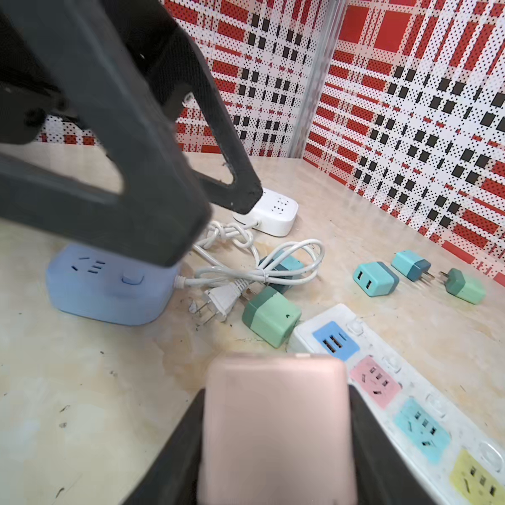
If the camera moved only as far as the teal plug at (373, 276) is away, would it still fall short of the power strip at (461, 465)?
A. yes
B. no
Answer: B. no
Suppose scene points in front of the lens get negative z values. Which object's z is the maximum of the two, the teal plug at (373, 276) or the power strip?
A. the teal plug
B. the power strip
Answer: B. the power strip
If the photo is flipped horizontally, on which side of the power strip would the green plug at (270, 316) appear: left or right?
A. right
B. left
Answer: A. right
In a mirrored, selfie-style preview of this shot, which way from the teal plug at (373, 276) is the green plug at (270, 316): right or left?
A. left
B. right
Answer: B. right
